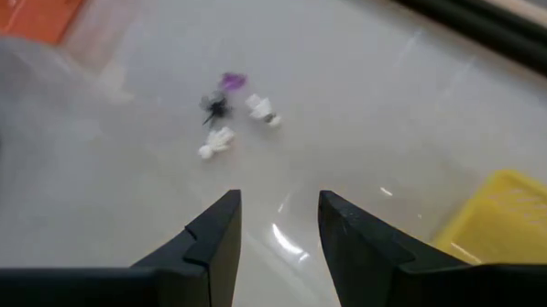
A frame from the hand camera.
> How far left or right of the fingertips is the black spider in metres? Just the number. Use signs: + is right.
-0.052
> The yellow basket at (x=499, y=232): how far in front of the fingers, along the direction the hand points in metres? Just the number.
0.077
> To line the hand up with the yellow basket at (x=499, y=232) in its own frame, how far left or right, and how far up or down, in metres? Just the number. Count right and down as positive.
0.156, 0.064
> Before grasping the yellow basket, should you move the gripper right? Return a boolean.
True
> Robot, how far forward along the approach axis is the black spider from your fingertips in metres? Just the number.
0.182
